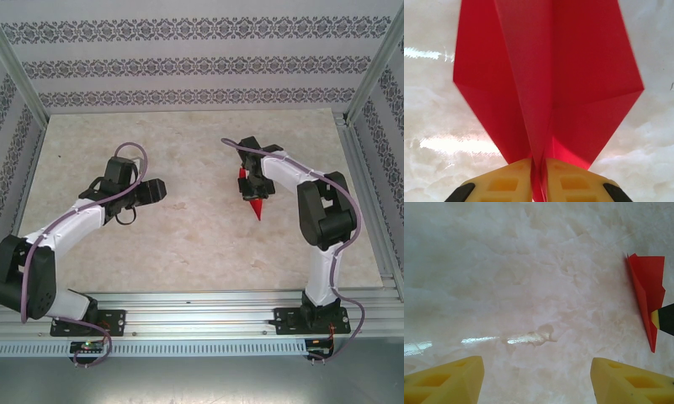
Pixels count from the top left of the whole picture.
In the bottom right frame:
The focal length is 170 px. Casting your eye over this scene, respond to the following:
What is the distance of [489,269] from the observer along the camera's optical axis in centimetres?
20.8

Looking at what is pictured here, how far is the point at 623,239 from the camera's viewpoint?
351 mm

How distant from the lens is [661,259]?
0.33m

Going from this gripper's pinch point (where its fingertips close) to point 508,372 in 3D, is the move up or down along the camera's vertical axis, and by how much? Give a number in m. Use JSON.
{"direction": "down", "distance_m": 0.048}

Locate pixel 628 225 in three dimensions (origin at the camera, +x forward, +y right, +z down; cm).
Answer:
(37.0, 20.8, -17.8)

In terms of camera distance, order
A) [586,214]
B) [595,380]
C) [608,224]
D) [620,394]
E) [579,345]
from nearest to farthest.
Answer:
[620,394] → [595,380] → [579,345] → [586,214] → [608,224]

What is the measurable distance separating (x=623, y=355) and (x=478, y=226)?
31.0cm

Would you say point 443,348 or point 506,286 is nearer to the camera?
point 443,348

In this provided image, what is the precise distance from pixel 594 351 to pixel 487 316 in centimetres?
17.6

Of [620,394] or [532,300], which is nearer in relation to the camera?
[620,394]

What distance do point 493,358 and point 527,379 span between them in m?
0.05

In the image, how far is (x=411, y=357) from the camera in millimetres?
159

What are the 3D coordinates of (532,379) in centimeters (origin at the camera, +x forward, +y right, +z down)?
(21.1, -0.5, 9.6)

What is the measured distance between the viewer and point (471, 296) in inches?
7.60

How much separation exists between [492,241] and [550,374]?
193 millimetres

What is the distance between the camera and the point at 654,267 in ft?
1.09

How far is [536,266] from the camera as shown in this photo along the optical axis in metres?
0.24

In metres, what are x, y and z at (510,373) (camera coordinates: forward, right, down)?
(0.200, -0.031, 0.084)

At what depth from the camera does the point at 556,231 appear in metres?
0.27

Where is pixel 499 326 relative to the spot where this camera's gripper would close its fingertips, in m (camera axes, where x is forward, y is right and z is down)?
(0.109, -0.046, -0.006)

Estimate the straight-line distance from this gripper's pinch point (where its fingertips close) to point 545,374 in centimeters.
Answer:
14.0

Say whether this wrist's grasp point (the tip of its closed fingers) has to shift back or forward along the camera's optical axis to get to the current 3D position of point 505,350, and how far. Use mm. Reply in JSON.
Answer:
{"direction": "forward", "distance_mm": 108}

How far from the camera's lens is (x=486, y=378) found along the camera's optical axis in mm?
187

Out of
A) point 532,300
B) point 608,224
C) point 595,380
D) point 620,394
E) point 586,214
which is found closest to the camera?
point 620,394

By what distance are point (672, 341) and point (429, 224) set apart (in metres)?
0.51

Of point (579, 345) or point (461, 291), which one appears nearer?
point (461, 291)

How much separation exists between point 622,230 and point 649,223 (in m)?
0.13
